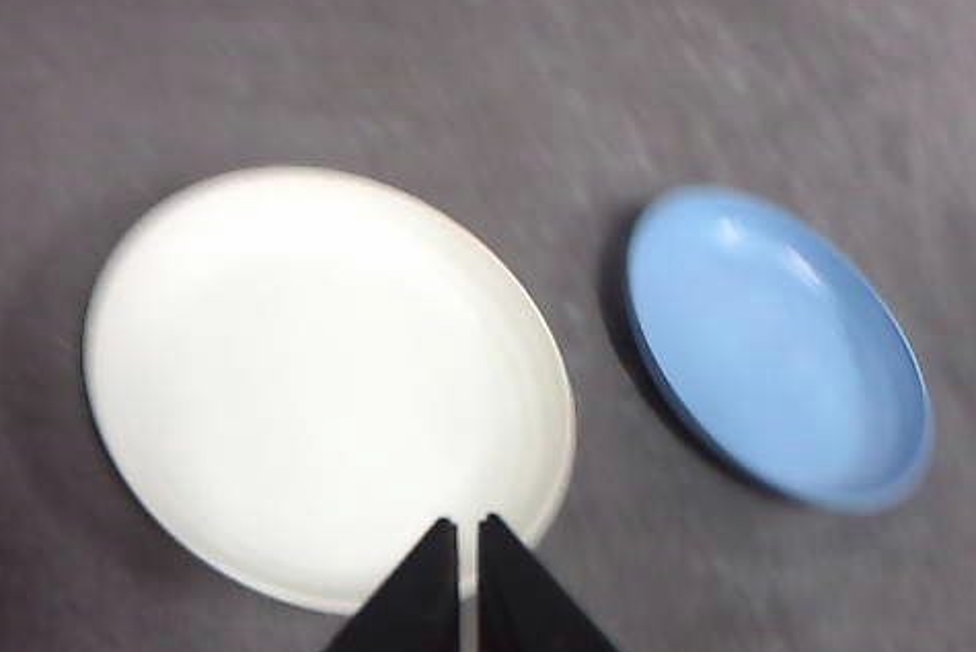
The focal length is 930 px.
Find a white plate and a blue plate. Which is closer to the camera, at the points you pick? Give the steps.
White plate: pixel (323, 375), depth ≈ 39.6 cm
Blue plate: pixel (775, 350), depth ≈ 53.5 cm
Compare the depths: 39.6 < 53.5
Closer to the camera: white plate
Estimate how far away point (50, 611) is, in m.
0.304
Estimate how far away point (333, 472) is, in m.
0.373
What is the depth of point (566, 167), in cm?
54.6
